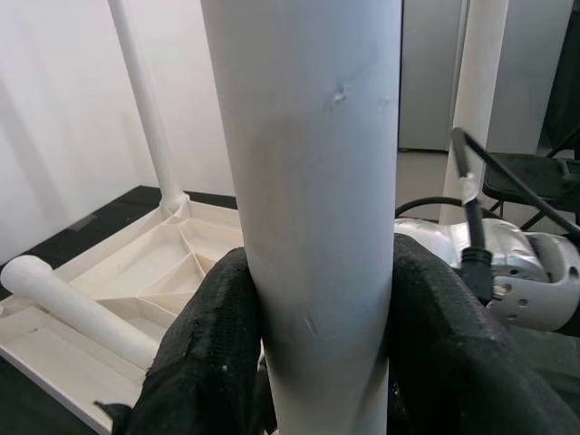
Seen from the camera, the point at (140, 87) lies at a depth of 505 millimetres.
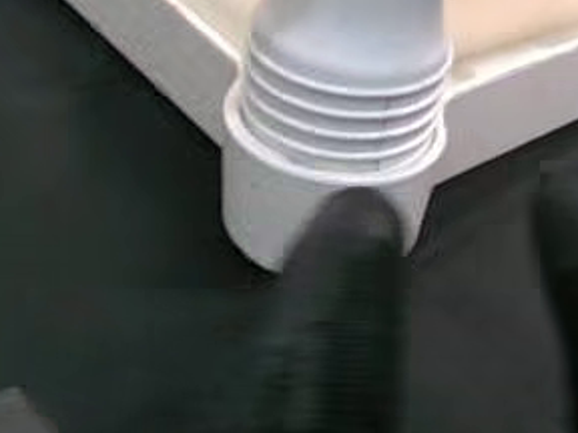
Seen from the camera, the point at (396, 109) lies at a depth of 176 millimetres.
